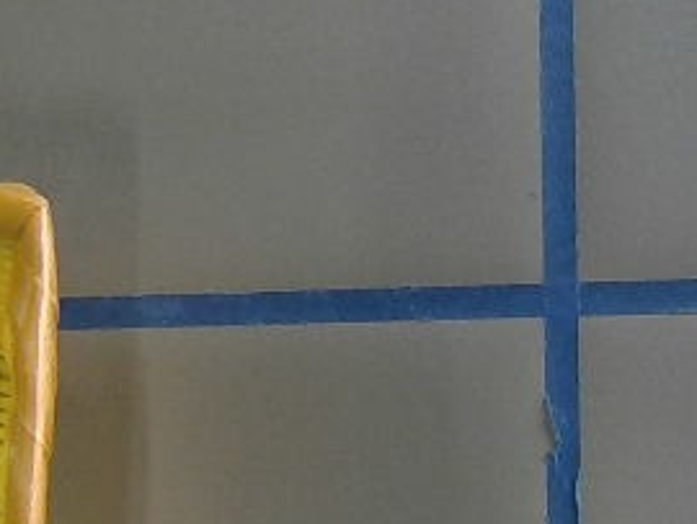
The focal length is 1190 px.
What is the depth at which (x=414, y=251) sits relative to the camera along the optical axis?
36.1 centimetres

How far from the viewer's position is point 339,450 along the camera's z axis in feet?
1.18

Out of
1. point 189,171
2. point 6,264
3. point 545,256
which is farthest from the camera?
point 189,171

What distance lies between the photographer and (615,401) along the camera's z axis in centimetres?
34.3

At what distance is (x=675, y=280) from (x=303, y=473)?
0.411 feet

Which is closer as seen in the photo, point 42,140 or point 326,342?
point 326,342

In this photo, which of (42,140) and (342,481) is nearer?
(342,481)

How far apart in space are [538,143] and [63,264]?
15.1 cm

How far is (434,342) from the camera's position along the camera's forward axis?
0.36 metres

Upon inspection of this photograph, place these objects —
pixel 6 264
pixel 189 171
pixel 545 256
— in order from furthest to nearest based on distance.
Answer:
pixel 189 171 > pixel 545 256 > pixel 6 264

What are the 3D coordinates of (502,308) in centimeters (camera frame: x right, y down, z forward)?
(4.6, 1.4, 35.3)

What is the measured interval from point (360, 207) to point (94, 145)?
8.6 cm

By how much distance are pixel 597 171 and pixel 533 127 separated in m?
0.02

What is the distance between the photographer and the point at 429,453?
353 mm

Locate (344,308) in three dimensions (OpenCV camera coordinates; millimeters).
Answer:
(-1, 14, 363)

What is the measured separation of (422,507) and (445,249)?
0.08 metres

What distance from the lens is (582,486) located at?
1.124ft

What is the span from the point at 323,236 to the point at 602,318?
88 mm

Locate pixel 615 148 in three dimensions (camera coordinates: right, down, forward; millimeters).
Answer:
(79, -34, 351)

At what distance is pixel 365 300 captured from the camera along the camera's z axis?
14.25 inches

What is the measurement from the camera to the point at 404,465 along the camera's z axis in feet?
1.16

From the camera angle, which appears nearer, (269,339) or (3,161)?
(269,339)

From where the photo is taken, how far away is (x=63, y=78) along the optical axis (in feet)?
1.28
